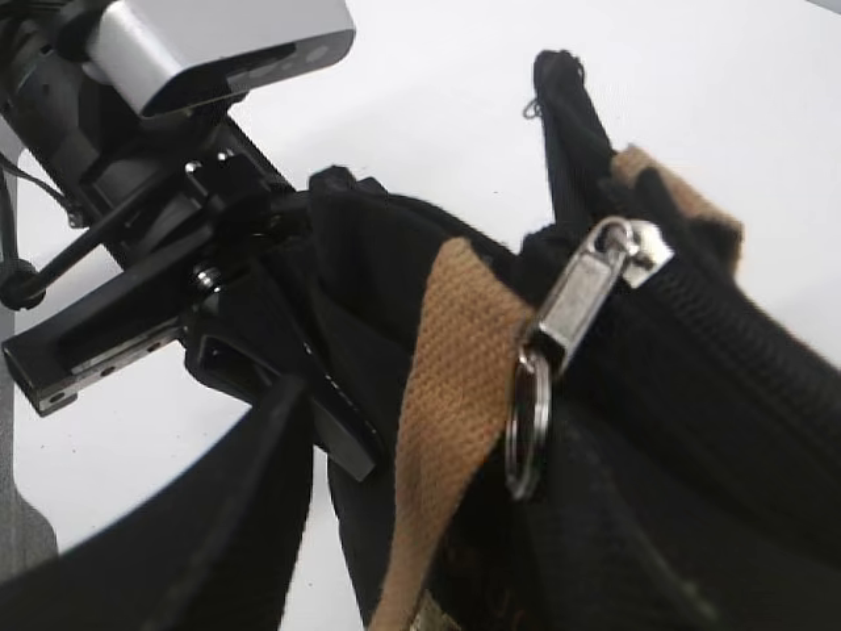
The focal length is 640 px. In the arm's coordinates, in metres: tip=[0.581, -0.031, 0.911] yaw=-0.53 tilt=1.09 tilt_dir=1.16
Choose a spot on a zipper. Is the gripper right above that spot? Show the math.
Zipper: at (737, 330)
Spot straight below the gripper: (510, 613)
Error right in the picture ~ 0.057 m
Error up in the picture ~ 0.007 m
Picture right, in the arm's axes = (cos(yaw), sin(yaw)) = (cos(-0.53), sin(-0.53)) = (0.863, -0.506)
Picture up, in the arm's axes = (-sin(yaw), cos(yaw)) = (0.506, 0.863)
Move = error right * picture right + error up * picture up = 0.057 * (0.863, -0.506) + 0.007 * (0.506, 0.863) = (0.053, -0.023) m
Target = tip + move = (0.581, -0.031) + (0.053, -0.023) = (0.634, -0.054) m
Distance to move = sqrt(0.053**2 + (-0.023)**2) = 0.058 m
Lined up (within 0.02 m)? 0.058 >= 0.02, so no
